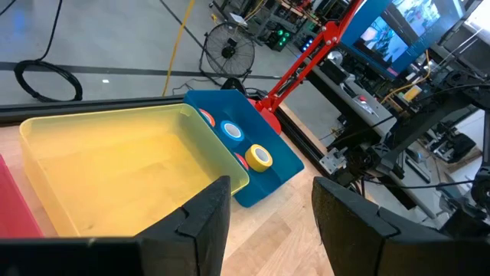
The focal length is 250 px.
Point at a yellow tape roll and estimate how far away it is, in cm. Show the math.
Position in the image: (257, 156)
Endpoints: (249, 149), (267, 168)
Span in the image = √((267 - 249)² + (168 - 149)²) = 26 px
Actual span ≈ 5.9 cm
Distance = focal length × actual span / span in the image = 250 × 5.9 / 26 = 56.7 cm
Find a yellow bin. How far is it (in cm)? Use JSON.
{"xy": [118, 164], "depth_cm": 36.4}
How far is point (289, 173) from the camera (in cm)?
57.9
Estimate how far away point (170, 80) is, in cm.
223.4
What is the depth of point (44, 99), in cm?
130.4
